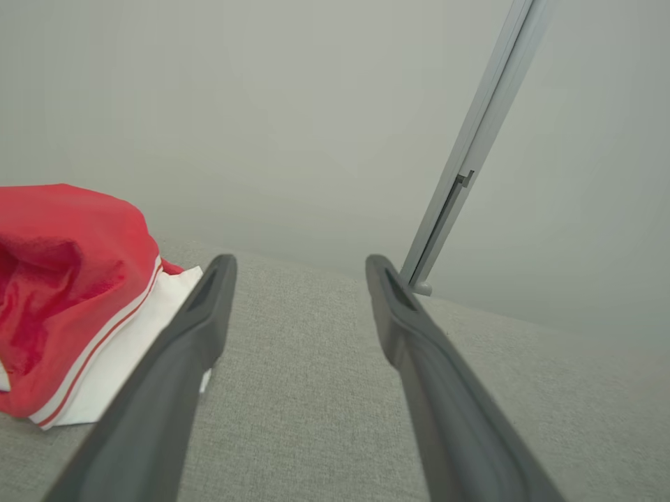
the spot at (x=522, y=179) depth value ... 68.0 cm
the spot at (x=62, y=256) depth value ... 19.9 cm
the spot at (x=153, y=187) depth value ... 69.1 cm
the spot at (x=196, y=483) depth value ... 19.1 cm
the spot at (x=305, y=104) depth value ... 62.1 cm
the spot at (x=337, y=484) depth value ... 21.3 cm
